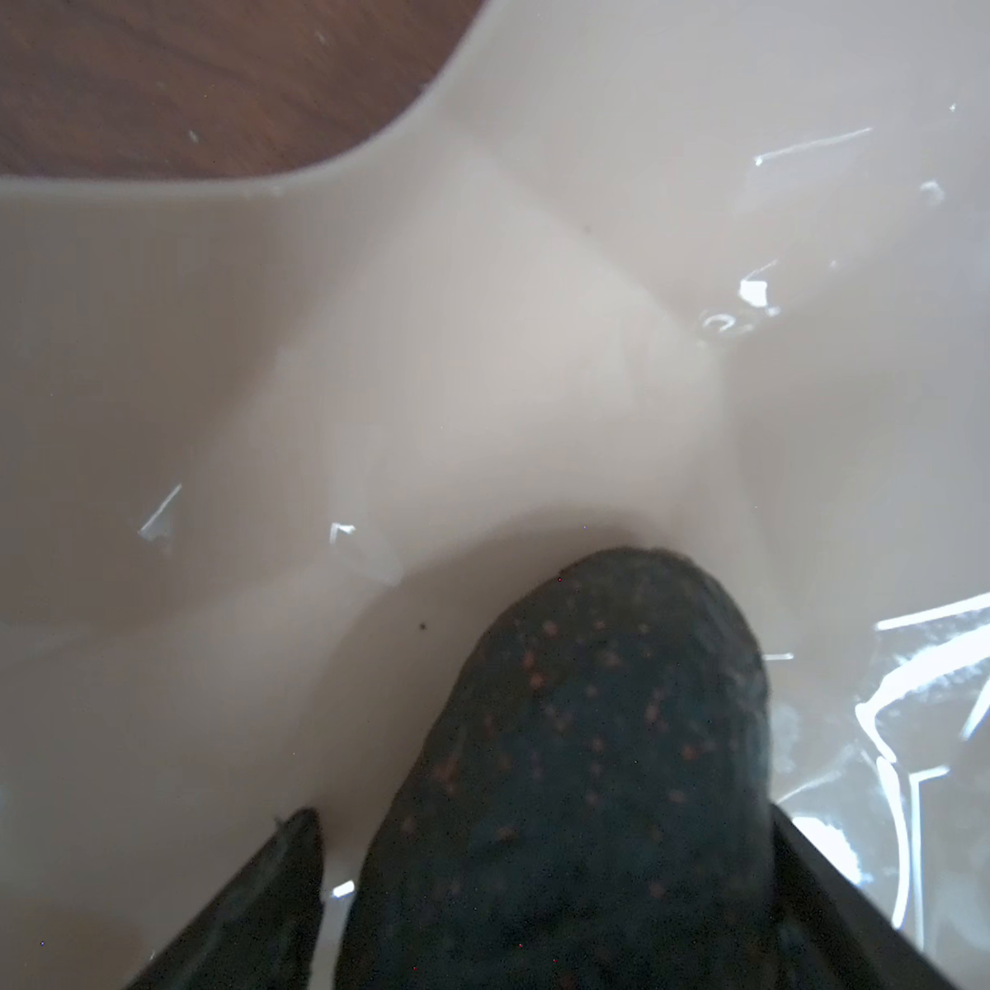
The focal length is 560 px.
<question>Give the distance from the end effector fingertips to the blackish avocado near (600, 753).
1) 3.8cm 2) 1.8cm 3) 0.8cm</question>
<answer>1) 3.8cm</answer>
